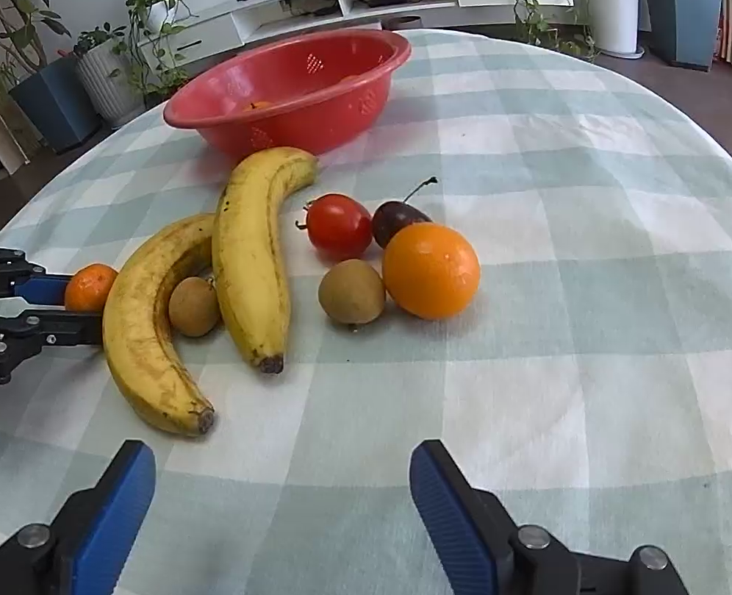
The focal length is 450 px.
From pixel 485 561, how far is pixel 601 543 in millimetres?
70

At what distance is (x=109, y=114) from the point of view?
1.96 meters

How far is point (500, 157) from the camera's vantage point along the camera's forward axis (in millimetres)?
261

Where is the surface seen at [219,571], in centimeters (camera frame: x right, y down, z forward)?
(-4.4, 8.9, 12.1)

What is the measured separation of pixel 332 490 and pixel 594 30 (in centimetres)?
215.4

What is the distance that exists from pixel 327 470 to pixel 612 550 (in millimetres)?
100

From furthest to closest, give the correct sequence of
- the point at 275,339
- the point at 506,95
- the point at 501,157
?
the point at 506,95
the point at 501,157
the point at 275,339

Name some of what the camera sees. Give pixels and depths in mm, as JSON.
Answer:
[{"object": "round table", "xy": [608, 260], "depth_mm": 188}]

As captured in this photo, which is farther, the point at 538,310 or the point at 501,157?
the point at 501,157

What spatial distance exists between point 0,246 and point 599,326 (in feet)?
1.59

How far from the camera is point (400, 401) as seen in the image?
0.526 feet

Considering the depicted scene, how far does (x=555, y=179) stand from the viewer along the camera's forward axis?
0.24 meters

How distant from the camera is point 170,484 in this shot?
148 mm

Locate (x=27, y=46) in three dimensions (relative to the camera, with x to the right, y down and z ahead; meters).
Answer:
(-1.833, -1.527, 1.752)

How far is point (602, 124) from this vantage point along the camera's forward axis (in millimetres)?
277

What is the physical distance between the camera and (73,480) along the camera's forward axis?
15.3cm

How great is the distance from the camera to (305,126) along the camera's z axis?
265mm
